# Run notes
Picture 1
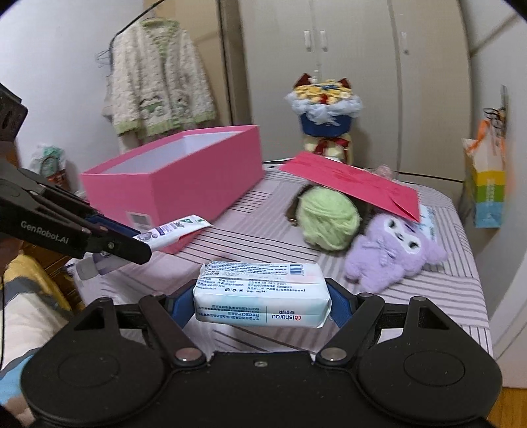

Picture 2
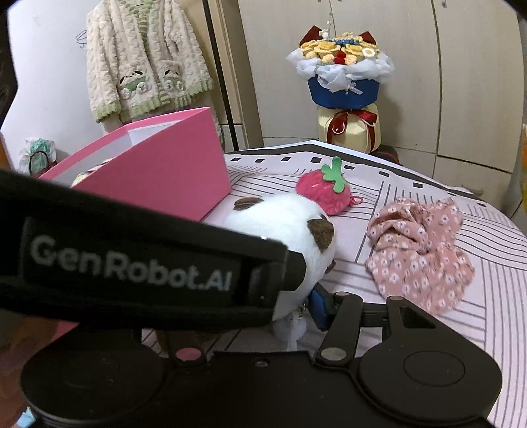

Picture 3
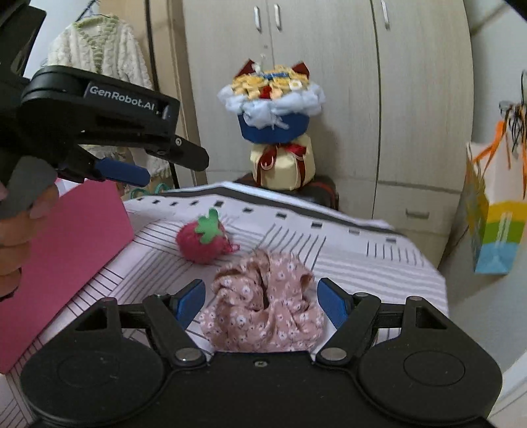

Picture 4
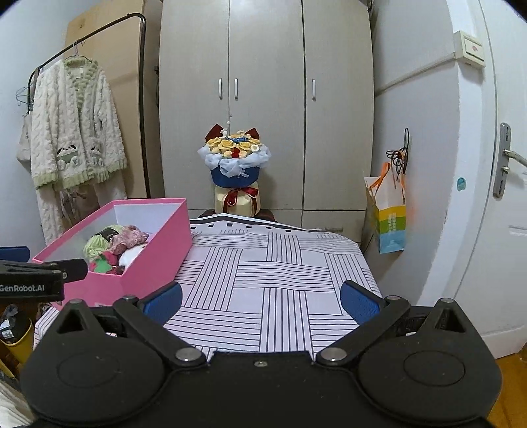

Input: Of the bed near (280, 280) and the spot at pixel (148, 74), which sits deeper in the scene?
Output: the spot at pixel (148, 74)
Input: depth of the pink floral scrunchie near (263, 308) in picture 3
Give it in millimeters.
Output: approx. 169 millimeters
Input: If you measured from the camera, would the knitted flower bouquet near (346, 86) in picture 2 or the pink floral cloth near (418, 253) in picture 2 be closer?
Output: the pink floral cloth
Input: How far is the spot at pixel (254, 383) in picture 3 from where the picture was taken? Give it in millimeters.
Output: approx. 47 millimeters
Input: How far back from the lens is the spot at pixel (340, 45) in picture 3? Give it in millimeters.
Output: approx. 581 millimeters
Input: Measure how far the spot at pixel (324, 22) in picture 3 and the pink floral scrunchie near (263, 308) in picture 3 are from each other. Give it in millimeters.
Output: approx. 829 millimeters
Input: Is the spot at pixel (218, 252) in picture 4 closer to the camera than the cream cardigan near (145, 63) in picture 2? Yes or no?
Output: yes
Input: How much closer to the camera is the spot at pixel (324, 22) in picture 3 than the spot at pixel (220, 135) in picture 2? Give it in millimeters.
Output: 653 millimeters
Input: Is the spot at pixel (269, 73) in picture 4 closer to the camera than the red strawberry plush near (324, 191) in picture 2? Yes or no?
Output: no
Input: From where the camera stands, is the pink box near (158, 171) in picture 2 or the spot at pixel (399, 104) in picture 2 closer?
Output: the pink box near (158, 171) in picture 2
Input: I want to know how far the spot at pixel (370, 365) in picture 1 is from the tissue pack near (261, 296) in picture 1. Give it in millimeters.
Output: approx. 75 millimeters
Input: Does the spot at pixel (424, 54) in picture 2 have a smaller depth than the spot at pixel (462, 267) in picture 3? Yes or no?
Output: yes
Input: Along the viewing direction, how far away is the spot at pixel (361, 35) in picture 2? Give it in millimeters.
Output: approx. 484 millimeters
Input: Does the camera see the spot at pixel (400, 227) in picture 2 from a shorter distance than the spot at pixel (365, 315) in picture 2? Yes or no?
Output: no
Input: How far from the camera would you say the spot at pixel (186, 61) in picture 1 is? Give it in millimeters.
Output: approx. 1021 millimeters
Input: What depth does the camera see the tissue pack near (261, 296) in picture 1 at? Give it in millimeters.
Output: approx. 120 millimeters
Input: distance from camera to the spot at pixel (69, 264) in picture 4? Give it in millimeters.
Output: approx. 152 millimeters
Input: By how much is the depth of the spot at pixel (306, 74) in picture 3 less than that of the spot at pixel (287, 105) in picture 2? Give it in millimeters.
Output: 263 millimeters
